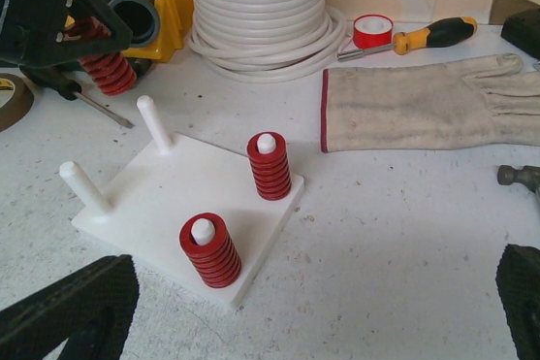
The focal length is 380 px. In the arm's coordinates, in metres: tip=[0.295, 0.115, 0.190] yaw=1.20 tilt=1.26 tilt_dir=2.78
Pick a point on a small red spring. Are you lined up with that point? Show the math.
Small red spring: at (110, 70)
Going straight down, the gripper lands: below the picture
Error right in the picture: about -0.156 m
Error up in the picture: about 0.191 m
Picture right, in the arm's axes = (cos(yaw), sin(yaw)) = (cos(1.20), sin(1.20)) = (0.362, 0.932)
Picture up, in the arm's axes = (-sin(yaw), cos(yaw)) = (-0.932, 0.362)
Move = error right * picture right + error up * picture up = -0.156 * (0.362, 0.932) + 0.191 * (-0.932, 0.362) = (-0.234, -0.076) m
Target = tip + move = (0.295, 0.115) + (-0.234, -0.076) = (0.061, 0.039) m
Length of the move = sqrt((-0.234)^2 + (-0.076)^2) = 0.246 m
Lined up (within 0.02 m)? 0.246 >= 0.02, so no
